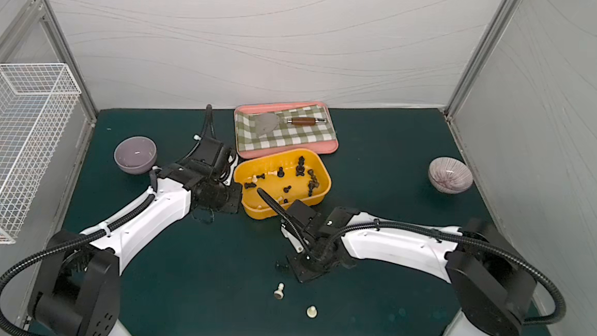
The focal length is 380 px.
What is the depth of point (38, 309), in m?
0.466
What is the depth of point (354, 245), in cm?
60.8
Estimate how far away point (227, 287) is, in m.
0.876
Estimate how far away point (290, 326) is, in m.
0.847
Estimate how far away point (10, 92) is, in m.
0.809
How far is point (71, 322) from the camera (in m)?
0.448
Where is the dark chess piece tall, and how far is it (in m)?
(313, 182), 1.051 m
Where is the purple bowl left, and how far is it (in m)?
(136, 154), 1.078 m
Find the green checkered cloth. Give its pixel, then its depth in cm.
(282, 135), 117.0 cm
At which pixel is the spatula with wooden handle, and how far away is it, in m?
(264, 122), 1.192 m
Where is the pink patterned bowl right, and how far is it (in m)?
(447, 174), 1.060 m
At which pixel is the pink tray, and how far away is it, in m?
(260, 130), 1.176 m
